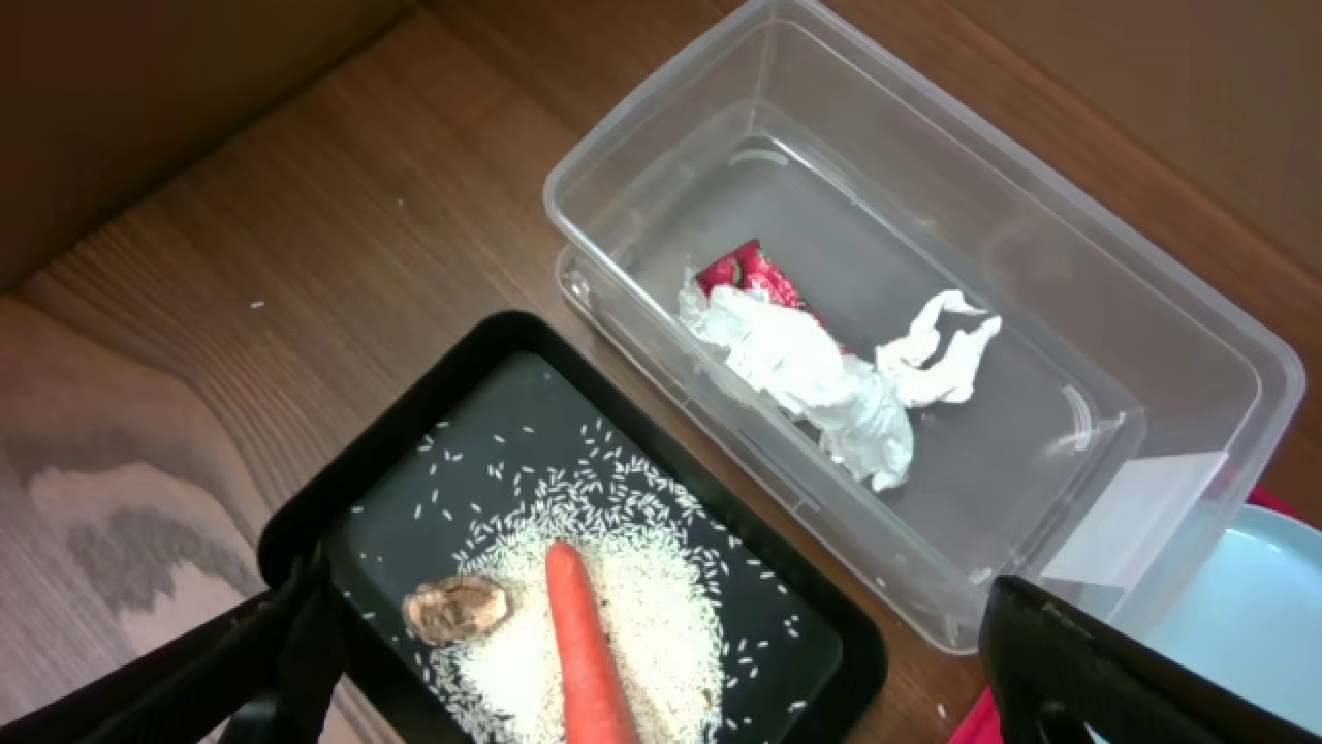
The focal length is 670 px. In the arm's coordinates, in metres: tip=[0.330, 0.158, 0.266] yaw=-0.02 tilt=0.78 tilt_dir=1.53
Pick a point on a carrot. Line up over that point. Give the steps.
Carrot: at (571, 602)
Going straight down, the gripper lands at: (648, 599)
Error right in the picture ≈ -0.039 m
Error up in the picture ≈ -0.002 m
Picture right, in the arm's axes = (cos(yaw), sin(yaw)) = (cos(-0.02), sin(-0.02)) = (1.000, -0.020)
Picture up, in the arm's axes = (-sin(yaw), cos(yaw)) = (0.020, 1.000)
Move = error right × picture right + error up × picture up = -0.039 × (1.000, -0.020) + (-0.002) × (0.020, 1.000) = (-0.039, -0.001) m
Target = tip + move = (0.330, 0.158) + (-0.039, -0.001) = (0.291, 0.157) m
Length of the move = √((-0.039)² + (-0.001)²) = 0.039 m
Lined up before moving (within 0.02 m)? 0.039 ≥ 0.02, so no
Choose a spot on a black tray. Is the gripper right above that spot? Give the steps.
Black tray: at (511, 381)
Going straight down, the gripper lands at: (648, 599)
Error right in the picture ≈ -0.082 m
Error up in the picture ≈ 0.120 m
Picture right, in the arm's axes = (cos(yaw), sin(yaw)) = (cos(-0.02), sin(-0.02)) = (1.000, -0.020)
Picture up, in the arm's axes = (-sin(yaw), cos(yaw)) = (0.020, 1.000)
Move = error right × picture right + error up × picture up = -0.082 × (1.000, -0.020) + 0.120 × (0.020, 1.000) = (-0.080, 0.122) m
Target = tip + move = (0.330, 0.158) + (-0.080, 0.122) = (0.250, 0.280) m
Length of the move = √((-0.080)² + 0.122²) = 0.146 m
Lined up (within 0.02 m)? 0.146 ≥ 0.02, so no
